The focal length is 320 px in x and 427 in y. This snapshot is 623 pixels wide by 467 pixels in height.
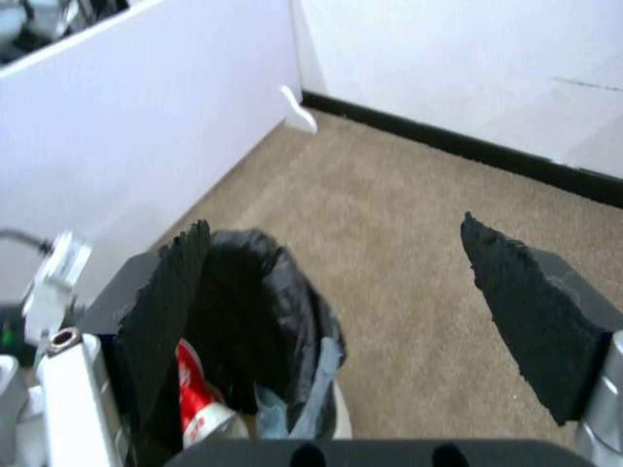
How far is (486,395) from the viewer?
537mm

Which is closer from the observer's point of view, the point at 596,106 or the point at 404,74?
the point at 596,106

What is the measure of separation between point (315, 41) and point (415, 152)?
43.7 centimetres

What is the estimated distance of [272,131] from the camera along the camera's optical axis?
3.667ft

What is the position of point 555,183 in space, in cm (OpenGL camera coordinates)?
(60.3, 9.3, -77.5)

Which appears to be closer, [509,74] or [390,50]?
[509,74]

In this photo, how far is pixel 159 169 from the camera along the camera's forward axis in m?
0.82

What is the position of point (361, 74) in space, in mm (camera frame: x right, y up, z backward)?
(159, 379, -1000)

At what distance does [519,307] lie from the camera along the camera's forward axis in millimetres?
94

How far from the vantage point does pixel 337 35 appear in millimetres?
984

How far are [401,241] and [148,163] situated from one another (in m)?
0.65

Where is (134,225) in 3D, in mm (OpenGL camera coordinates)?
(-454, 15, -802)

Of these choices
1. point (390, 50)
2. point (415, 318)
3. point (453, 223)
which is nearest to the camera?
point (415, 318)

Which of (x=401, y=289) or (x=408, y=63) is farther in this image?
(x=408, y=63)

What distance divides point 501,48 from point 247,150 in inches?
28.94

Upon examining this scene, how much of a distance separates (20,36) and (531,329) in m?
1.16

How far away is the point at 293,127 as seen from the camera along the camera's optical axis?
113.4 centimetres

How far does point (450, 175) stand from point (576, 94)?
0.945 feet

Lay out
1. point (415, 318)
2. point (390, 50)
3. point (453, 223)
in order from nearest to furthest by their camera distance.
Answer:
point (415, 318) → point (453, 223) → point (390, 50)

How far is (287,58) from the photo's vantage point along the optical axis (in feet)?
3.58

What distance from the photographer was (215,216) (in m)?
0.92

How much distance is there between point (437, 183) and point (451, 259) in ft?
0.68

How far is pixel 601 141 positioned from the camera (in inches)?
27.18
